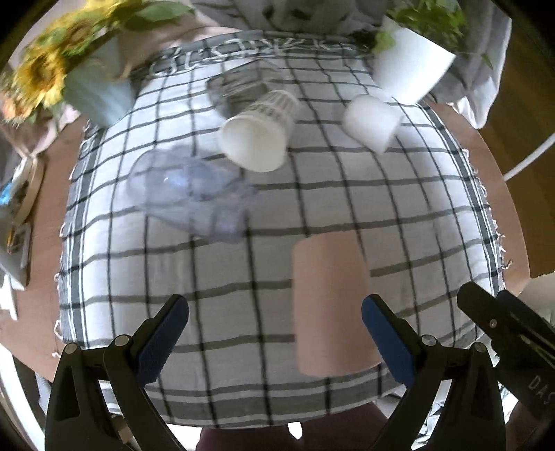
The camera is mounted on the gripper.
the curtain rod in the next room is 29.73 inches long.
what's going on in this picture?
some cups are lying on a table with a checked cloth, with plants at the far corners and black gripper parts in the foreground.

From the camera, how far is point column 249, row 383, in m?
0.174

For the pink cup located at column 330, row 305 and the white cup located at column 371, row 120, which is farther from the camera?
white cup

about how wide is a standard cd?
about 12 cm

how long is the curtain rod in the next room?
29.73 inches

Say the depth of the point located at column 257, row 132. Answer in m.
0.184

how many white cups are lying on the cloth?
there are two white cups.

